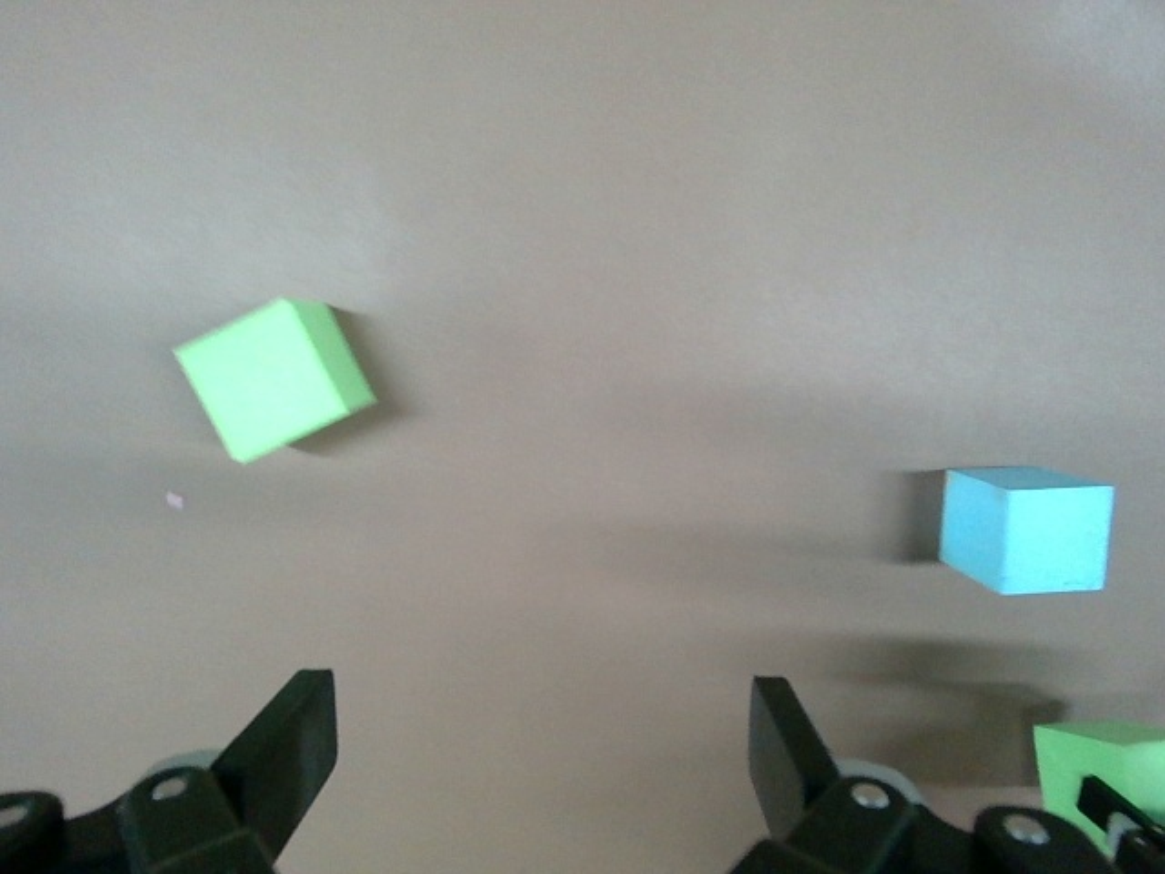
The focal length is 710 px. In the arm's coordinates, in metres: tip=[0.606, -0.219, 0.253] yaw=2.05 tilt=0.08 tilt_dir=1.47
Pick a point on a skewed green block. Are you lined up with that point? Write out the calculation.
Skewed green block: pixel (273, 377)
Going straight down, the gripper lands at: (543, 493)
Offset right in the picture ≈ -0.129 m
Offset up in the picture ≈ 0.074 m
Picture right, in the arm's axes = (cos(yaw), sin(yaw)) = (cos(2.05), sin(2.05)) = (-0.461, 0.887)
Picture up, in the arm's axes = (-sin(yaw), cos(yaw)) = (-0.887, -0.461)
Move = offset right × picture right + offset up × picture up = -0.129 × (-0.461, 0.887) + 0.074 × (-0.887, -0.461) = (-0.006, -0.149) m
Target = tip + move = (0.606, -0.219) + (-0.006, -0.149) = (0.600, -0.368) m
Length of the move = √((-0.006)² + (-0.149)²) = 0.149 m
Lined up (within 0.02 m)? 0.149 ≥ 0.02, so no
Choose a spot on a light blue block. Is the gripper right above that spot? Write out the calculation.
Light blue block: pixel (1025, 528)
Going straight down, the gripper lands at: (543, 493)
Offset right in the picture ≈ 0.258 m
Offset up in the picture ≈ -0.017 m
Picture right, in the arm's axes = (cos(yaw), sin(yaw)) = (cos(2.05), sin(2.05)) = (-0.461, 0.887)
Picture up, in the arm's axes = (-sin(yaw), cos(yaw)) = (-0.887, -0.461)
Move = offset right × picture right + offset up × picture up = 0.258 × (-0.461, 0.887) + (-0.017) × (-0.887, -0.461) = (-0.104, 0.237) m
Target = tip + move = (0.606, -0.219) + (-0.104, 0.237) = (0.502, 0.018) m
Length of the move = √((-0.104)² + 0.237²) = 0.259 m
Lined up (within 0.02 m)? 0.259 ≥ 0.02, so no
